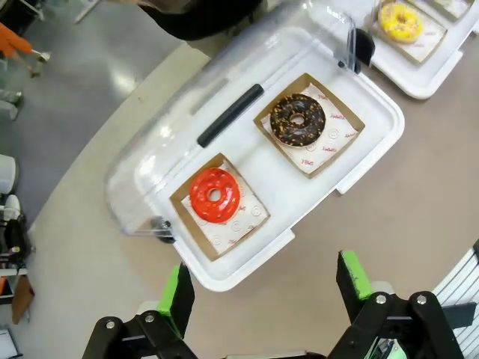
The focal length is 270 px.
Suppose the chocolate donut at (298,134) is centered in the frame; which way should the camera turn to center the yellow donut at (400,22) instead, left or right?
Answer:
Right
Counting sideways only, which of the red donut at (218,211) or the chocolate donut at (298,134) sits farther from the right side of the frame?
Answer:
The red donut
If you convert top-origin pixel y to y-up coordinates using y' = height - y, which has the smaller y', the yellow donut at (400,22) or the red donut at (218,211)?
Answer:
The red donut
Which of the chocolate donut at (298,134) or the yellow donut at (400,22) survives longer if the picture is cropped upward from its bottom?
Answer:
The yellow donut
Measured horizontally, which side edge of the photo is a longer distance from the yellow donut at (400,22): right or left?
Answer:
Left
